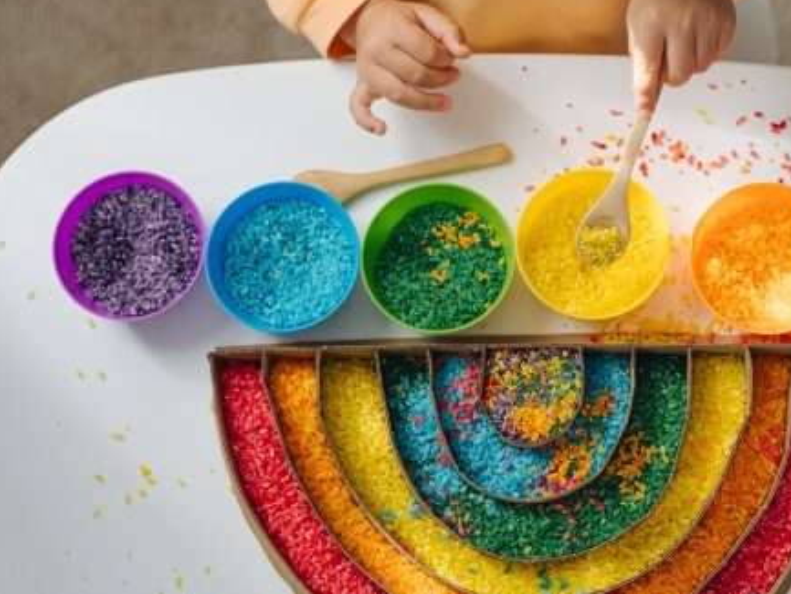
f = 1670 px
### Find the depth of the wooden spoon at pixel (x=404, y=172).
A) 1.22 m B) 1.74 m
A) 1.22 m

### Find the depth of the yellow bowl at pixel (x=561, y=251).
A) 2.47 m B) 1.72 m C) 0.83 m D) 1.20 m
D) 1.20 m

### Find the depth of the blue bowl at pixel (x=240, y=214).
A) 2.23 m B) 1.21 m C) 4.11 m
B) 1.21 m

### Find the depth of the orange bowl at pixel (x=768, y=258).
A) 1.69 m B) 1.19 m
B) 1.19 m

### Find the depth of the green bowl at pixel (x=397, y=218).
A) 0.68 m B) 1.21 m C) 2.16 m D) 3.85 m
B) 1.21 m

### Find the depth of the spot at (x=209, y=114).
A) 1.23 m B) 5.52 m C) 2.60 m D) 0.58 m
A) 1.23 m

